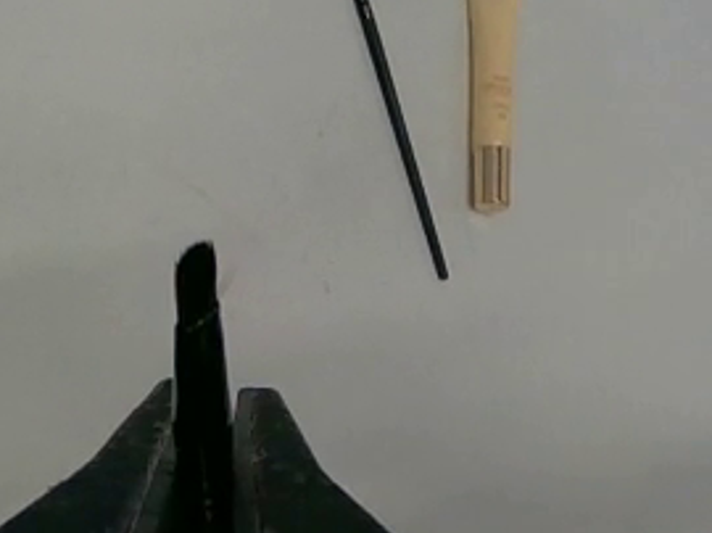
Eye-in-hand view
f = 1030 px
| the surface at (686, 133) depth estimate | 25.6 inches. |
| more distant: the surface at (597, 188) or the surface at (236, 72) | The surface at (597, 188). |
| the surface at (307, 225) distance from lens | 17.4 inches. |
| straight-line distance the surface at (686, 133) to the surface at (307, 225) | 12.3 inches. |
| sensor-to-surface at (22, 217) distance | 14.0 inches. |
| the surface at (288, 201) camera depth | 17.2 inches. |
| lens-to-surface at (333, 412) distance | 17.1 inches. |
